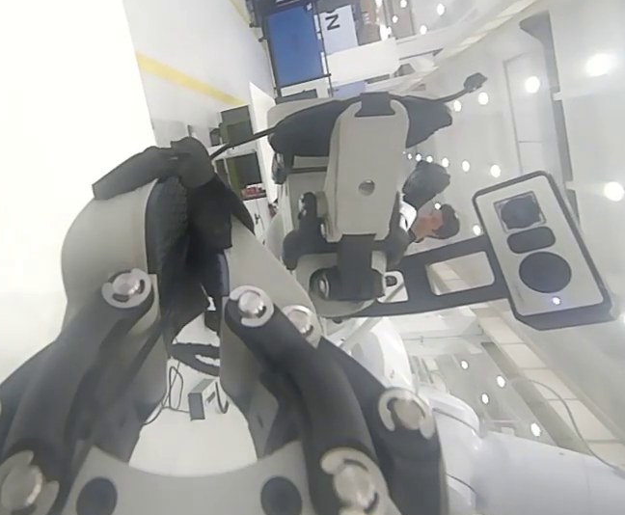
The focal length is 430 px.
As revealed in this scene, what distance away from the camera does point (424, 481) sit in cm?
7.8

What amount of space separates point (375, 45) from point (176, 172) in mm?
6917

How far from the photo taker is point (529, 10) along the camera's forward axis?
5.922m

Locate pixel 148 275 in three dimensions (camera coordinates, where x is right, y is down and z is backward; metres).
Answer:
(-0.038, 0.004, -0.092)

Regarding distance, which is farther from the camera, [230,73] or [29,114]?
[230,73]

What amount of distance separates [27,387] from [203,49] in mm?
3622

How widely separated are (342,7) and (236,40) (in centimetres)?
217.4

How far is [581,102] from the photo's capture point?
562.3 cm

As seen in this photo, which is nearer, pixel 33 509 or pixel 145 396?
pixel 33 509

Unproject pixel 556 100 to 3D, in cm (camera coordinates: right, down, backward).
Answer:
(277.8, -196.2, -589.6)

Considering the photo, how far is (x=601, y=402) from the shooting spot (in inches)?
245.67

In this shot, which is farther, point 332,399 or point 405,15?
point 405,15

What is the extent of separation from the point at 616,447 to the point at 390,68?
512.4 cm

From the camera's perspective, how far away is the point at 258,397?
9.1 centimetres

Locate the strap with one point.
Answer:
(236, 139)

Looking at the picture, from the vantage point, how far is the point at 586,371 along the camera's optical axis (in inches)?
249.51

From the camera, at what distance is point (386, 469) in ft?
0.259

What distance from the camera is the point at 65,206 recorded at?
39.1cm
